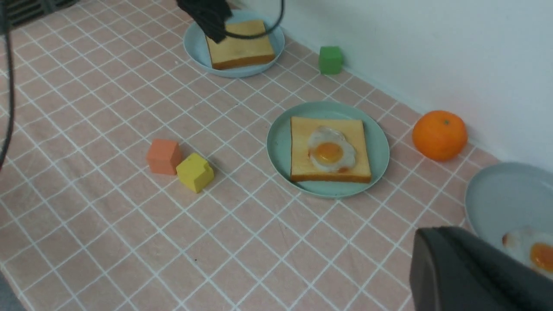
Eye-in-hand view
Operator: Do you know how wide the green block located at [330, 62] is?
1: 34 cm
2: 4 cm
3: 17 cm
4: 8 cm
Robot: 2
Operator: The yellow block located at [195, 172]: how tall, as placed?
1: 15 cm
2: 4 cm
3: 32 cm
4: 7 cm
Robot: 2
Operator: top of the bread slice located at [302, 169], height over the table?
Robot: 2 cm
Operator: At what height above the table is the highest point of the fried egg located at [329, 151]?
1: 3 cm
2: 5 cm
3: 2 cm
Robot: 1
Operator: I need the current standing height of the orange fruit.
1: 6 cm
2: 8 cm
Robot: 1
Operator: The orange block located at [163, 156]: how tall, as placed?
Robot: 4 cm
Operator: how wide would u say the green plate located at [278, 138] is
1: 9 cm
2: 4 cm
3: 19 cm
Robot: 3
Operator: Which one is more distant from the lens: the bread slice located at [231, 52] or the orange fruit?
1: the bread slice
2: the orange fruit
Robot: 1
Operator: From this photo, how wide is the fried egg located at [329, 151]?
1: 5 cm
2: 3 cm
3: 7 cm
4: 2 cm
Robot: 3
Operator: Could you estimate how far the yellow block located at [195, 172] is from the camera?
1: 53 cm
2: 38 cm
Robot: 1
